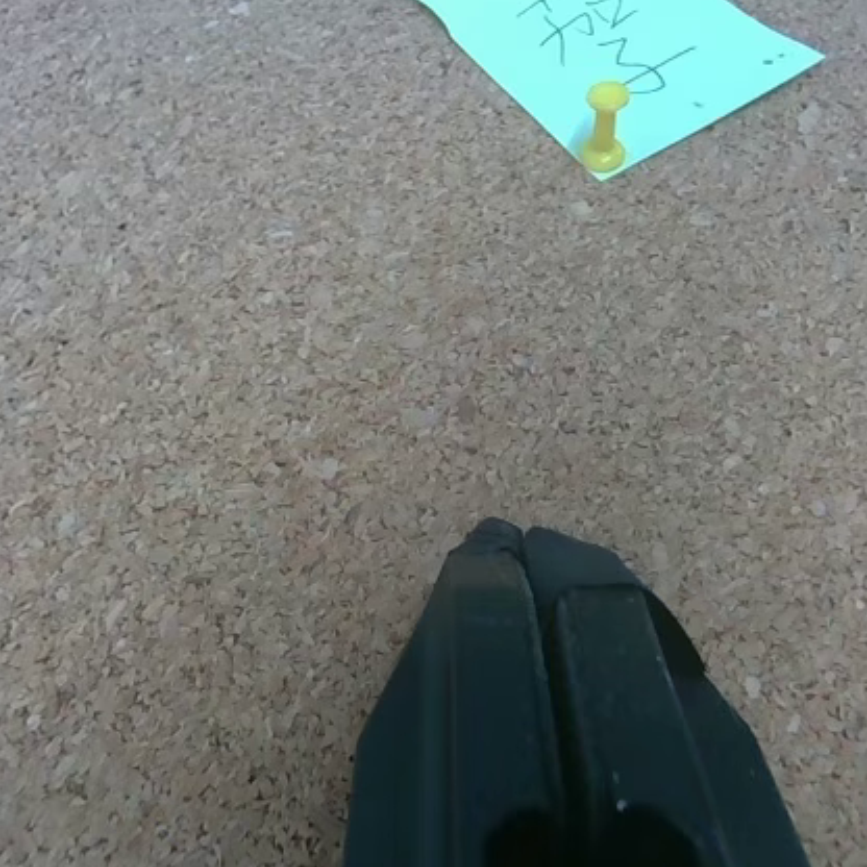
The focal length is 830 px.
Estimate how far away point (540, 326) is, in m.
0.127
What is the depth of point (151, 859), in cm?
9.3
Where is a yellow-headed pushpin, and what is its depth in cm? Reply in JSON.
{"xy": [609, 128], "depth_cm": 13.9}
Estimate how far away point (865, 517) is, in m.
0.111
